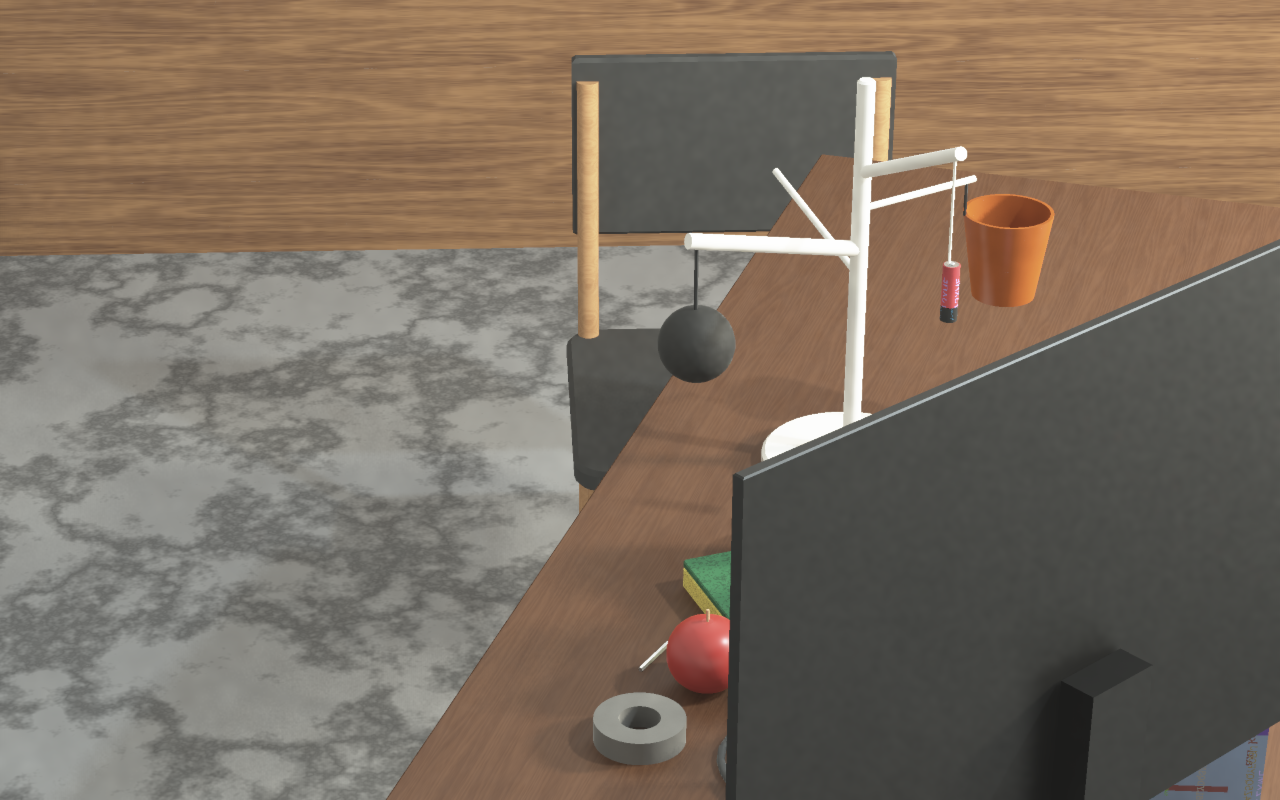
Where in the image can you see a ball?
[696, 344]

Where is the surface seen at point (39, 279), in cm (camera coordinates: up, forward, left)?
(21.7, 502.0, 108.2)

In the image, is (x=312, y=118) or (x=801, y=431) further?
(x=312, y=118)

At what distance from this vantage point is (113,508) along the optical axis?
4260 mm

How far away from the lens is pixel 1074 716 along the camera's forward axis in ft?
5.458

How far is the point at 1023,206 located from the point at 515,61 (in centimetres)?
261.1

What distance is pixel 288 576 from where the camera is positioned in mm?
4079

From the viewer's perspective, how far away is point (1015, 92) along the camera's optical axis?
16.636ft

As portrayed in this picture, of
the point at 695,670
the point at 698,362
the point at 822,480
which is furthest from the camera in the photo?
the point at 698,362

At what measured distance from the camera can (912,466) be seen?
1492 mm

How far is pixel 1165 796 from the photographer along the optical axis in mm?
2001

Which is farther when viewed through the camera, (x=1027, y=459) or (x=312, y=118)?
(x=312, y=118)

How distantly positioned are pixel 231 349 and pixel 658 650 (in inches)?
104.88

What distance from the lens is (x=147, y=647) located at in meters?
3.901

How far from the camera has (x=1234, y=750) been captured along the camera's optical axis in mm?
1980

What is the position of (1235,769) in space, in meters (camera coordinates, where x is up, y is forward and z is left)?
(-0.264, 1.987, -0.425)

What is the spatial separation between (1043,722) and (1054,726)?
1.3 cm

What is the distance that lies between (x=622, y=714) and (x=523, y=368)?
2618mm
